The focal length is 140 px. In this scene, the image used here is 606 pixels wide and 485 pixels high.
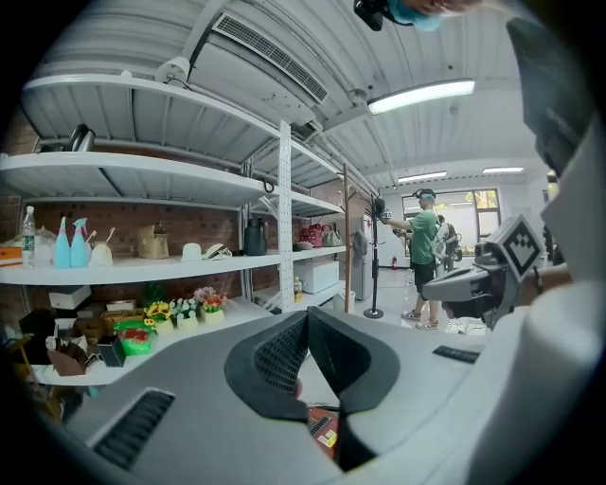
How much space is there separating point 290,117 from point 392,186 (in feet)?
14.453

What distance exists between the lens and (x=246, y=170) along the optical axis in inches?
48.62

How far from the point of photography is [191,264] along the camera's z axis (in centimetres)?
48.0

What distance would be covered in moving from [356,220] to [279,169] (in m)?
1.771

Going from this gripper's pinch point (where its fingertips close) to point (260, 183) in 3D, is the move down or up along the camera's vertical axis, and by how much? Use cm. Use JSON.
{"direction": "up", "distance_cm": 38.3}

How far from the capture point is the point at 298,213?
1.724 m

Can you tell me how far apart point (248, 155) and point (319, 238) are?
99.9 centimetres

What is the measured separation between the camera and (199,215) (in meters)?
0.995

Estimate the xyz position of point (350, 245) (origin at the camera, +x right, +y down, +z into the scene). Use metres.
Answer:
(0.327, 0.026, 1.067)

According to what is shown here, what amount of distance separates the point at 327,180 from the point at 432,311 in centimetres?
209.1

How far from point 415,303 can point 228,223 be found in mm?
2966

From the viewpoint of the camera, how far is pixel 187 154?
82.9 cm

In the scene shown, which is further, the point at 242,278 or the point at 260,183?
the point at 242,278

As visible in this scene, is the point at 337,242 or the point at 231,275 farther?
the point at 337,242

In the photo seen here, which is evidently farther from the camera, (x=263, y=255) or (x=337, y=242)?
(x=337, y=242)

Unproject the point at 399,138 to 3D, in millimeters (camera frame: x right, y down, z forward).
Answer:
(1644, -1880, 1985)

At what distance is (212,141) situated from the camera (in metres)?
0.801

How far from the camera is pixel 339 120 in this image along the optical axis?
158.3 centimetres

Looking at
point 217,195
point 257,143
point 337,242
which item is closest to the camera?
point 217,195

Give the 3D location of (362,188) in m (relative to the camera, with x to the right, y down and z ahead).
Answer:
(1.526, -1.515, 3.757)

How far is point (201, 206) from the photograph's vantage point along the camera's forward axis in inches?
37.65

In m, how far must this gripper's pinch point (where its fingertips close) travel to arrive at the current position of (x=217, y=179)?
0.700

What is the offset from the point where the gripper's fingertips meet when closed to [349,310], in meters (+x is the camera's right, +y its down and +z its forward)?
(0.514, 0.798, 1.543)

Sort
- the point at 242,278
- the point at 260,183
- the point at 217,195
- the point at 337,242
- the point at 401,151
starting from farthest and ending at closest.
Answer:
the point at 401,151 → the point at 337,242 → the point at 242,278 → the point at 217,195 → the point at 260,183

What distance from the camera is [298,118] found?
1355 millimetres

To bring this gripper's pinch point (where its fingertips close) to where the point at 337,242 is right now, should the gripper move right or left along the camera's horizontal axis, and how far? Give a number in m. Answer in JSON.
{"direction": "right", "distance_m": 0.303}

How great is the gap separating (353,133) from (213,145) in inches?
84.94
